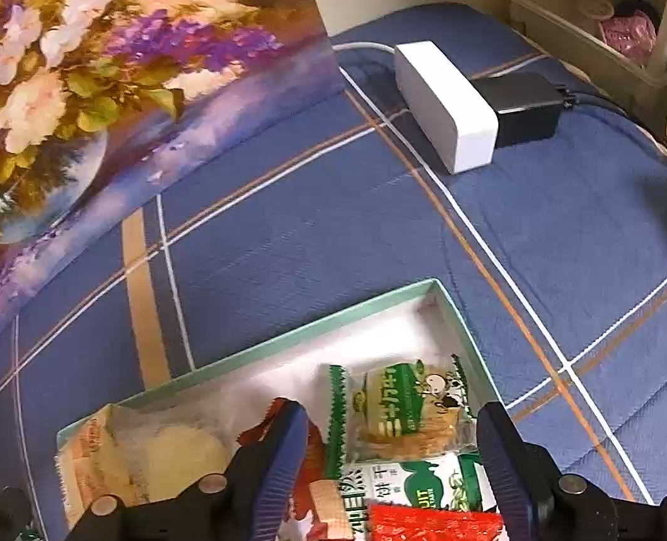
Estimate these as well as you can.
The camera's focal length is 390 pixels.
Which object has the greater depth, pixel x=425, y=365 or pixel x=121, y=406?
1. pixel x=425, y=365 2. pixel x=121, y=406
2
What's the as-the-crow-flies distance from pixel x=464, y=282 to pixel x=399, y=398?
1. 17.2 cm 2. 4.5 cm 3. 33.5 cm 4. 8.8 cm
4
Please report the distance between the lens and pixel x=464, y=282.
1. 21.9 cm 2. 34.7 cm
1
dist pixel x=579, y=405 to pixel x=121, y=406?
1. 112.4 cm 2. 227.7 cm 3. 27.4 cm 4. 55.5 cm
3
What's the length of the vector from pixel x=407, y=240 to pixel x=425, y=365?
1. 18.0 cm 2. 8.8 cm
2
